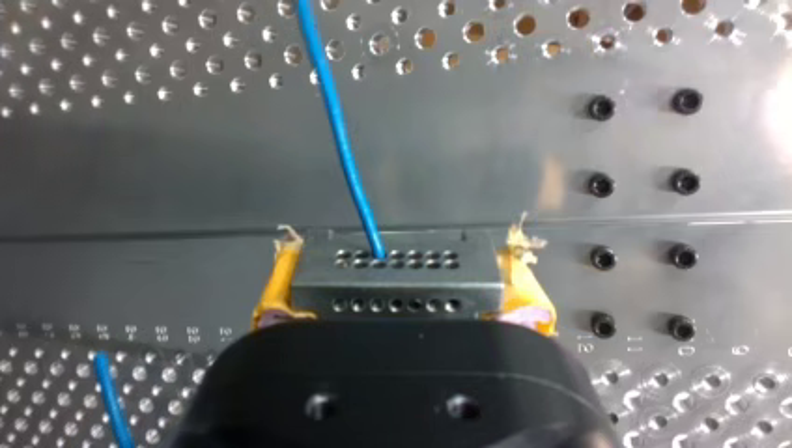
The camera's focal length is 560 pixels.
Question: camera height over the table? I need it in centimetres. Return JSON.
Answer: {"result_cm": 23.6}

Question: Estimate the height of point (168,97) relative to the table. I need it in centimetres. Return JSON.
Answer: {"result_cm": 0.0}

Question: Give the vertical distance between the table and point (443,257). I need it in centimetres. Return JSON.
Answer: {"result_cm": 12.3}

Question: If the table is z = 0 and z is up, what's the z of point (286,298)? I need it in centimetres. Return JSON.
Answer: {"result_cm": 13.7}

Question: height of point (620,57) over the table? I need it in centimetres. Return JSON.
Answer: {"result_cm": 0.0}

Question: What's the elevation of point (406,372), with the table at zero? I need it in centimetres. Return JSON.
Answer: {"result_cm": 16.8}

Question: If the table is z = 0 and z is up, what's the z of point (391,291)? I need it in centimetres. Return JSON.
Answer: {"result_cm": 13.5}

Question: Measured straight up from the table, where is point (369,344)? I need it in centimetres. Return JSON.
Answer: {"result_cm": 16.5}

